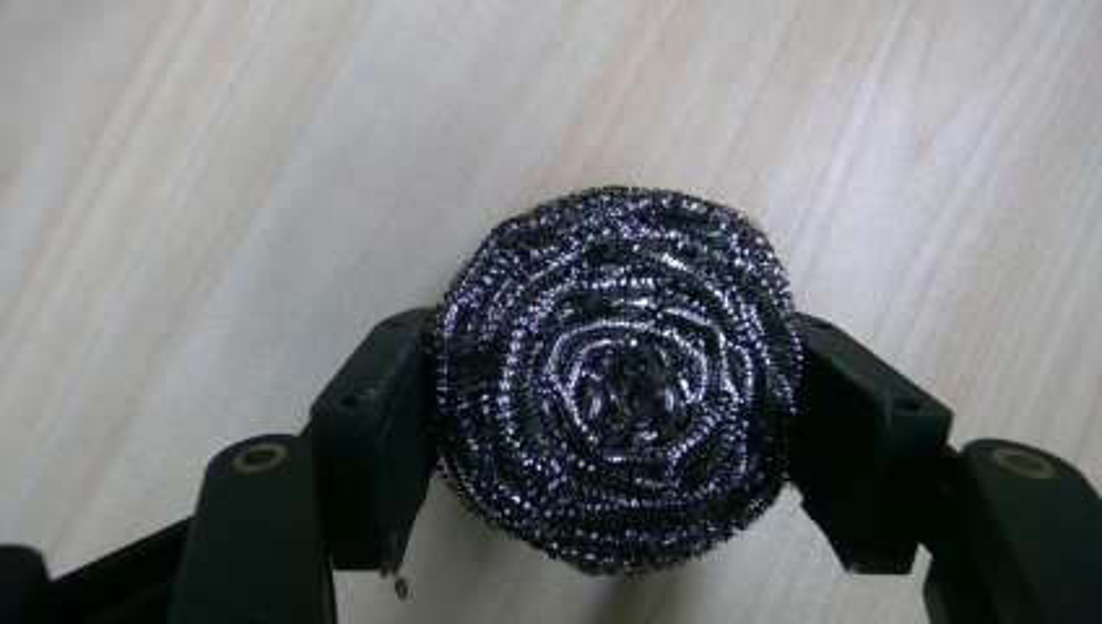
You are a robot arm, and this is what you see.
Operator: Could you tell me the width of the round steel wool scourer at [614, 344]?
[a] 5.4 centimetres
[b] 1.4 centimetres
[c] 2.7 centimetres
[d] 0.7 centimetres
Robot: [a] 5.4 centimetres
